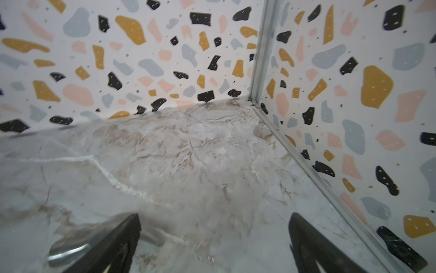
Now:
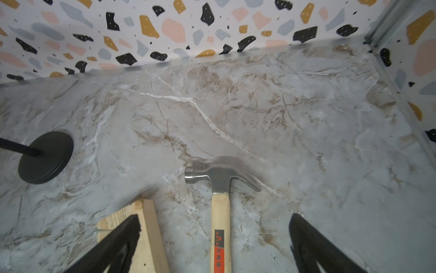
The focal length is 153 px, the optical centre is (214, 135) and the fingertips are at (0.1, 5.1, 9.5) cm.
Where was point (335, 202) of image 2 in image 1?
[243, 231]
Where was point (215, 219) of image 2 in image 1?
out of view
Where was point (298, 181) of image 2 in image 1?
[206, 219]
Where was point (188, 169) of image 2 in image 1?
[58, 243]
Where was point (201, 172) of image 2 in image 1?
[78, 242]
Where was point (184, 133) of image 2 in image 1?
[72, 196]
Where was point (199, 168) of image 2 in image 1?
[77, 238]
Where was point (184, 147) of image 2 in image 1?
[67, 214]
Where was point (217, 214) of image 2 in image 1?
out of view
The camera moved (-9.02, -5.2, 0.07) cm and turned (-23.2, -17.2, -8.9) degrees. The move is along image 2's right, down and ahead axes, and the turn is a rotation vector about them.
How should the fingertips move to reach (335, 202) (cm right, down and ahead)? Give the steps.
Same point in image 1: (243, 231)
Lens distortion: small
Corrected for the turn = (243, 231) rotated by (23.2, 17.2, 8.9) degrees = (276, 170)
Disparity in x = 276 − 335 = -59 px
Pixels from centre = 276 − 214 = 62 px
Depth = (focal length × move right − pixels from centre × move ahead) ÷ disparity = (153 × (-9.02) − 62 × 0.07) ÷ (-59) = (-1380.06 − 4.34) ÷ (-59) = -1384.4 ÷ (-59) = 23.5 cm
Right of the camera ≈ 18.5 cm
Down from the camera ≈ 9.5 cm
From the fingertips = (right, down, depth) − fingertips = (18.5, 9.5, 23.5) − (0.1, 5.1, 9.5) = (18.4, 4.4, 14.0) cm
If I closed now, would that point be between the fingertips? no
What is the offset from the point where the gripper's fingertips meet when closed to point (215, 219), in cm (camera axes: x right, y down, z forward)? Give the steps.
Same point in image 1: out of view, so can't triangulate
Depth by eye ≈ 23.8 cm
Right of the camera ≈ 0.2 cm
Down from the camera ≈ 12.1 cm
From the fingertips = (right, down, depth) − fingertips = (0.2, 12.1, 23.8) − (0.1, 5.1, 9.5) = (0.1, 7.0, 14.3) cm
If I closed now, would that point be between the fingertips? no
